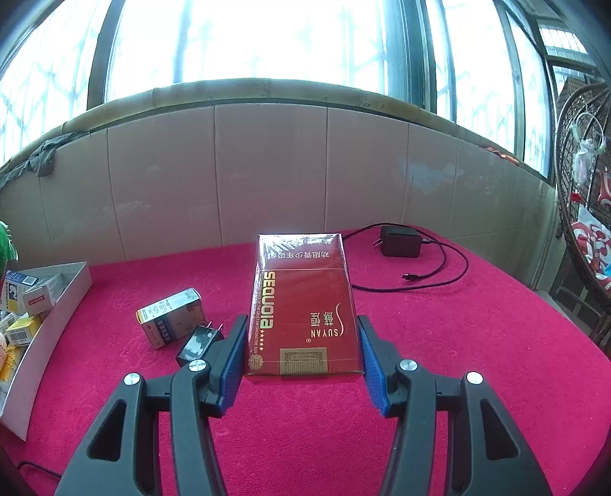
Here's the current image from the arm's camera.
Which is the far one, the surface at (136, 258) or the surface at (310, 347)? Reply in plain English.
Answer: As for the surface at (136, 258) and the surface at (310, 347), the farther away is the surface at (136, 258).
Who is nearer to the camera, the surface at (178, 111) or the surface at (446, 396)? Reply in plain English.
Answer: Comparing how far the surface at (178, 111) and the surface at (446, 396) are from the camera, the nearer is the surface at (446, 396).
Please tell me whether the surface at (122, 272) or the surface at (209, 312) is farther from the camera. Reply in plain English.
Answer: Between the surface at (122, 272) and the surface at (209, 312), the greater distance from the camera belongs to the surface at (122, 272).
Distance between the surface at (446, 396) and the surface at (122, 272) please
Give it in cm. Reply in plain English.
Answer: The surface at (446, 396) and the surface at (122, 272) sit about 44 cm from each other.
So is the surface at (396, 264) further from the camera than 67 cm, would you say? Write 1 for yes and 0 for no.
Answer: 0
Please compute the straight-line distance between the surface at (178, 111) and the surface at (136, 258). Give it in cm. Reply in plain English.
Answer: The Euclidean distance from the surface at (178, 111) to the surface at (136, 258) measures 27 cm.
